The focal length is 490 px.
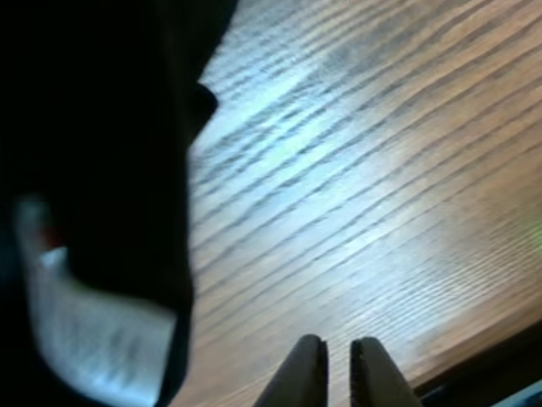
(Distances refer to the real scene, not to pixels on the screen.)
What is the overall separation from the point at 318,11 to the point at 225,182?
2.20 inches

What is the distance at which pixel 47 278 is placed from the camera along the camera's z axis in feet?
0.499

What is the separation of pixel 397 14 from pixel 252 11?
0.125 feet

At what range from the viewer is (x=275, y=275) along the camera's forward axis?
7.07 inches

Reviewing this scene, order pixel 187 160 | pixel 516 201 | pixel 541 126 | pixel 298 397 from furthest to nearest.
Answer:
pixel 516 201
pixel 541 126
pixel 187 160
pixel 298 397

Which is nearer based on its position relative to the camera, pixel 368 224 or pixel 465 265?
pixel 368 224

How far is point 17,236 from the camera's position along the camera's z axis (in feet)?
0.474

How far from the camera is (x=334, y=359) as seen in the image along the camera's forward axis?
0.735ft

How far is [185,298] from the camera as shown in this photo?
0.570ft

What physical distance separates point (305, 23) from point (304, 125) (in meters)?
0.030

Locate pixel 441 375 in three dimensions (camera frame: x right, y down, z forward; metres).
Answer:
(0.087, 0.088, 0.244)

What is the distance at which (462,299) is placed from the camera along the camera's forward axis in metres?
0.220

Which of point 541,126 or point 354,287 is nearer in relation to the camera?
point 541,126

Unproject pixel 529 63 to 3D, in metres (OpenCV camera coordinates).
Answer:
(0.081, -0.044, 0.143)

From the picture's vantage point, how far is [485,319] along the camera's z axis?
0.237m

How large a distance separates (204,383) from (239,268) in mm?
67

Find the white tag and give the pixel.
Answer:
[84,328]

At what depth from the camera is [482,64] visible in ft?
0.460
